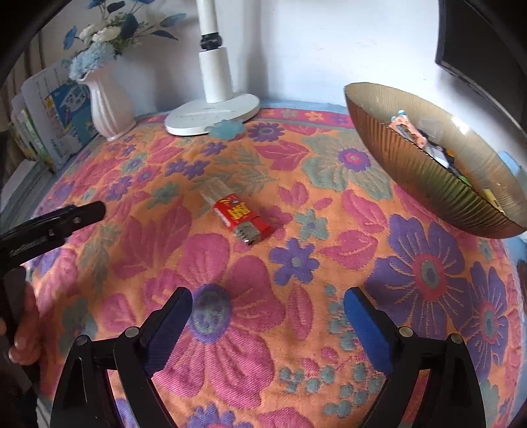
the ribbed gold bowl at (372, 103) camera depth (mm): 210
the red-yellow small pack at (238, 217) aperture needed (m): 0.022
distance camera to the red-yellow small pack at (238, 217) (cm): 14.4
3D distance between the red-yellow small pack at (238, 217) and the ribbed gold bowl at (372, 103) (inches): 9.7
